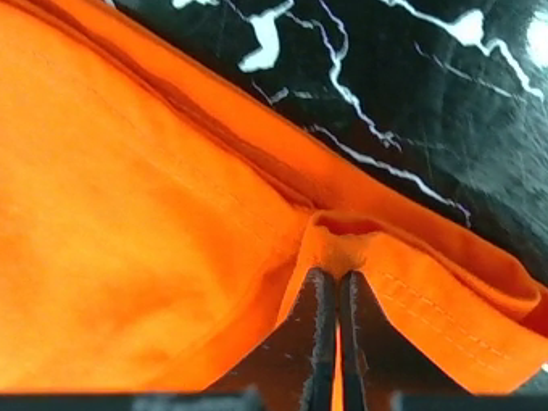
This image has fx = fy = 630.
closer one? pixel (97,210) / pixel (347,194)
Answer:
pixel (347,194)
depth of pixel (490,181)
Answer:
15.8 cm
Quick one: depth of pixel (178,250)?
Answer:
18.6 cm
Please tell me the depth of pixel (497,126) as seen from the camera.
Answer:
15.1 cm
Quick one: depth of pixel (543,76)?
Answer:
14.3 cm
